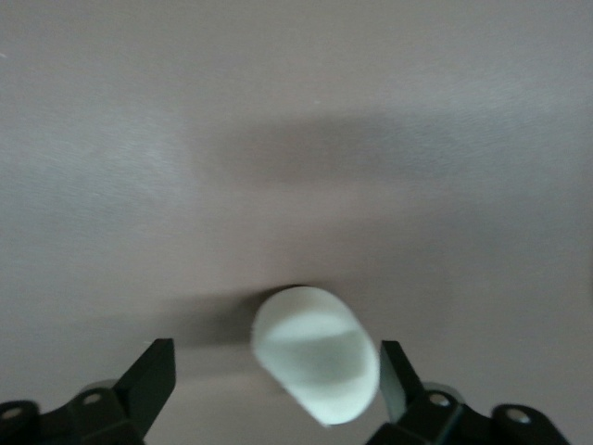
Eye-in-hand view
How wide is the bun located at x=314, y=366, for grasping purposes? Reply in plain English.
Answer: I'd say 4.4 centimeters.
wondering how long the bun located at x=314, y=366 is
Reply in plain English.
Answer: Probably 6.7 centimeters.
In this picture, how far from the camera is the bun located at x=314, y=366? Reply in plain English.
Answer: Around 15.6 centimeters.
